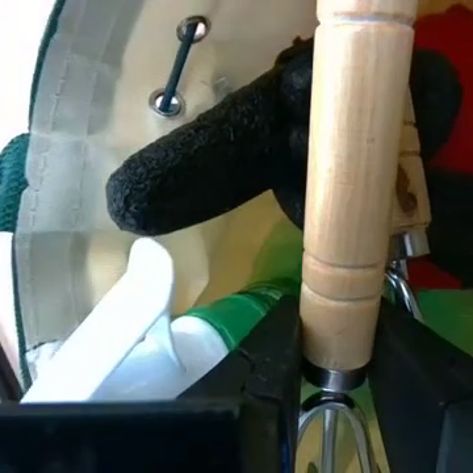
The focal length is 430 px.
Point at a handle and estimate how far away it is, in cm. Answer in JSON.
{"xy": [363, 33], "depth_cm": 7.0}
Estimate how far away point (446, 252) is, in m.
0.118
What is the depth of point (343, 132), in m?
0.076
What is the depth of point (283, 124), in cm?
10.7
